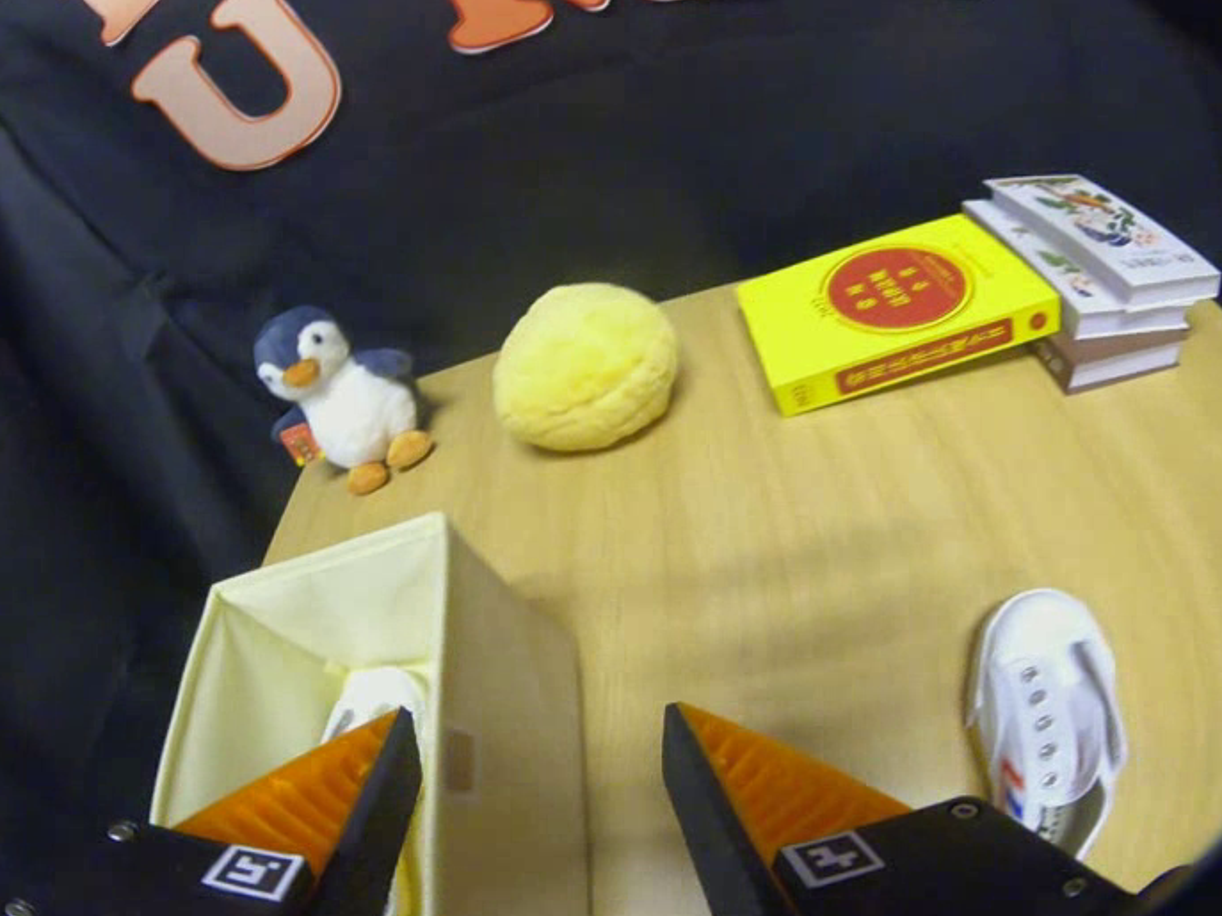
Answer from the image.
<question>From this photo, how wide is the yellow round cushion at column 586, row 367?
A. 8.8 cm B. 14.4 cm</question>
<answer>B</answer>
